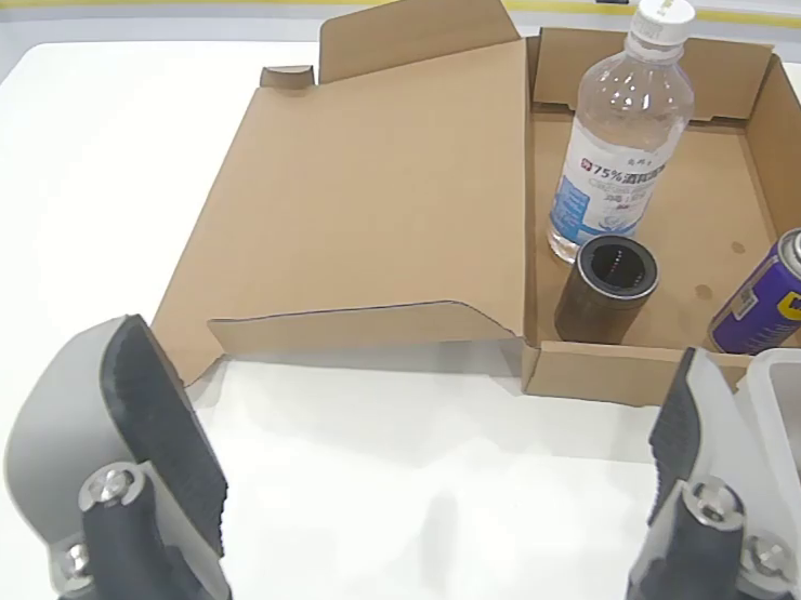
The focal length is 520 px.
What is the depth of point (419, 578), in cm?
29.4
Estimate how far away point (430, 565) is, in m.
0.298
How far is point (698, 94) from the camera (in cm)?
46.1
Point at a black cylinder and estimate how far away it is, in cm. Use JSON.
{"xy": [614, 278], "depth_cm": 33.4}
